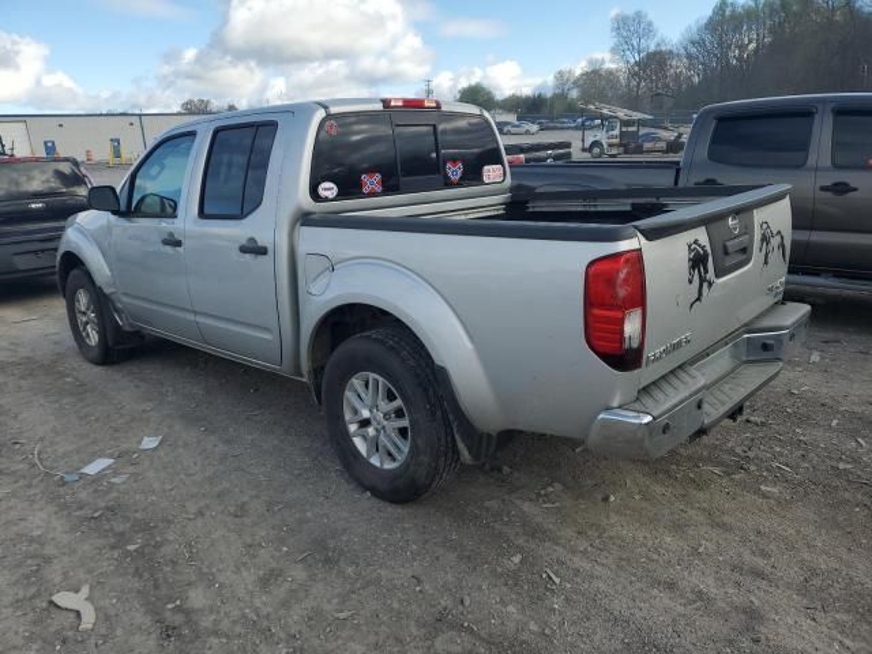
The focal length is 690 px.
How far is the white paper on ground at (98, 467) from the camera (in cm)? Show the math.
Edge pixels: (84, 474), (111, 458)
True span ~ 17.8 cm
Span in the image = sqrt((111 - 84)**2 + (474 - 458)**2) = 31 px
Depth = focal length * true span / span in the image = 690 * 17.8 / 31 = 396.2 cm
